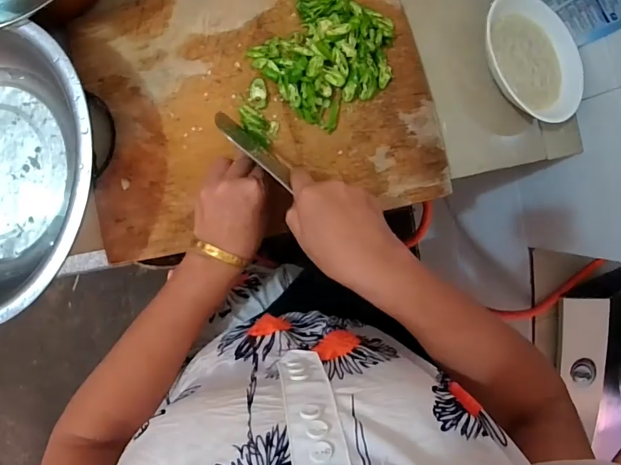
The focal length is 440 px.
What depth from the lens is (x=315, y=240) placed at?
34.5cm

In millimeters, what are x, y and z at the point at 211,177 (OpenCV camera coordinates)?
(-88, -50, 381)

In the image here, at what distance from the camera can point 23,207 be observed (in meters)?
0.414

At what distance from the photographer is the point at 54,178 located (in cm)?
41.7

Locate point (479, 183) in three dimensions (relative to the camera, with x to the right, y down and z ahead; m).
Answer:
(0.353, -0.094, 0.848)

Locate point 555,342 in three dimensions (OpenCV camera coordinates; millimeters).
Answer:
(481, 202, 721)

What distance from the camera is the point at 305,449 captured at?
8.65 inches

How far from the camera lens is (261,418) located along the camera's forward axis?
23.9cm

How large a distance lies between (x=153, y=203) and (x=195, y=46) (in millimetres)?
178

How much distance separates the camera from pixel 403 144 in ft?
1.560

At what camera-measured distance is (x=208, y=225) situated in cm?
37.9

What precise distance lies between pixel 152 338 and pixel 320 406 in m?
0.159

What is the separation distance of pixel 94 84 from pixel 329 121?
0.851ft

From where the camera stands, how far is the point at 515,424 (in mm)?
275

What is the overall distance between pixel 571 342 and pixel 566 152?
1.193 feet

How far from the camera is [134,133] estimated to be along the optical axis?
426 mm
